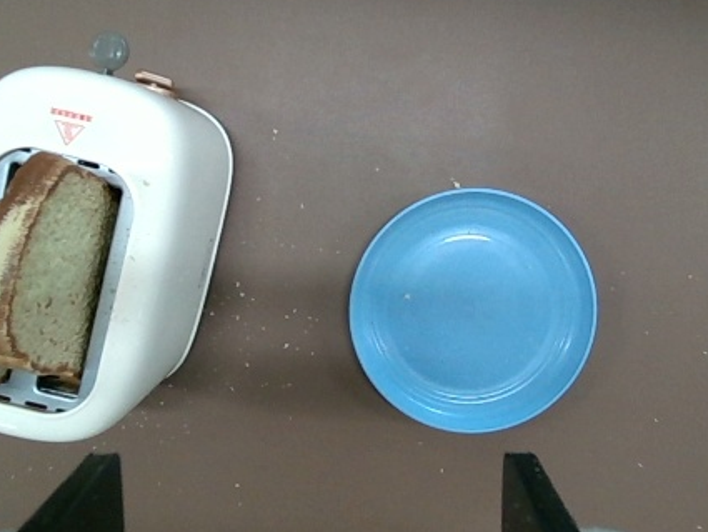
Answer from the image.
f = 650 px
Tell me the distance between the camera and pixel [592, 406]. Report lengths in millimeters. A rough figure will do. 556 mm.
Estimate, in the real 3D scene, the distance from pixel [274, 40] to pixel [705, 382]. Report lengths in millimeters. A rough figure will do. 463 mm.
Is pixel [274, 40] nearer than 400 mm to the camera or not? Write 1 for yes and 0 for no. 0
